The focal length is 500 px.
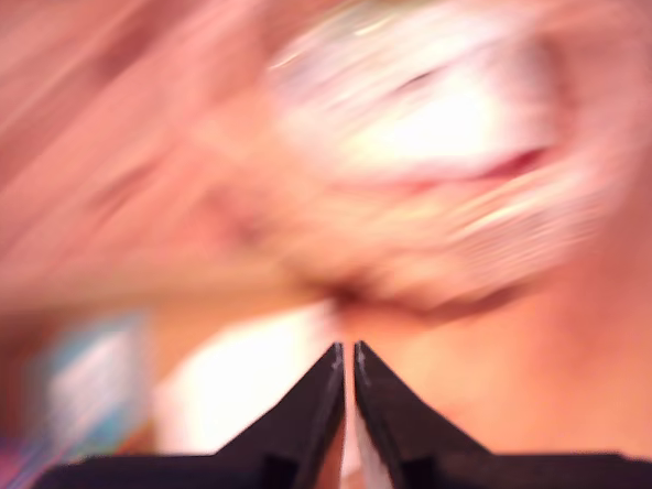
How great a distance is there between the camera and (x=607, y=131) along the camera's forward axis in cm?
35.5

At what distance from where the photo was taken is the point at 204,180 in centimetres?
37.3

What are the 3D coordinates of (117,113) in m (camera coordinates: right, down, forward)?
(-0.170, -0.106, 0.412)

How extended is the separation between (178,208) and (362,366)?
279mm

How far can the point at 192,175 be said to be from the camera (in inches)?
14.79

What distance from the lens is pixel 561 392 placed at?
0.922 feet

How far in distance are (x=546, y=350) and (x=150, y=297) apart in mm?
251

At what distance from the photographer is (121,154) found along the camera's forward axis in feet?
1.286

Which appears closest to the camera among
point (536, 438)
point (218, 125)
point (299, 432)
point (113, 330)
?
point (299, 432)

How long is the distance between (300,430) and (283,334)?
0.745 feet

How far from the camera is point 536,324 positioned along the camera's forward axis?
0.299m

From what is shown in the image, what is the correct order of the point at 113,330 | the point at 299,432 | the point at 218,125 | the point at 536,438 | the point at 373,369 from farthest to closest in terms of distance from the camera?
the point at 218,125 → the point at 113,330 → the point at 536,438 → the point at 373,369 → the point at 299,432

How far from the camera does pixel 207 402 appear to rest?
0.976 feet

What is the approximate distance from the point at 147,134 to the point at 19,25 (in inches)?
8.05

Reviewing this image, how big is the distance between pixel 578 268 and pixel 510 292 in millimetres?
46

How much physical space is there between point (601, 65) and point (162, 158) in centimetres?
34.4

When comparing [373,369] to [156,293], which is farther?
[156,293]

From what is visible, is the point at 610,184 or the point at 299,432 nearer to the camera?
the point at 299,432

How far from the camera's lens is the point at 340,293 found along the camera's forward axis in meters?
0.321

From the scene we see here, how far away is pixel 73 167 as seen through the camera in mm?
391

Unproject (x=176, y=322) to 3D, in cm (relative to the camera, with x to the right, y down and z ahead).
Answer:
(-9.6, 5.0, 32.3)

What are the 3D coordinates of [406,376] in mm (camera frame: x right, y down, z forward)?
(48, 78, 294)

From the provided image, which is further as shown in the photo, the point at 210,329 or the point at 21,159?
the point at 21,159
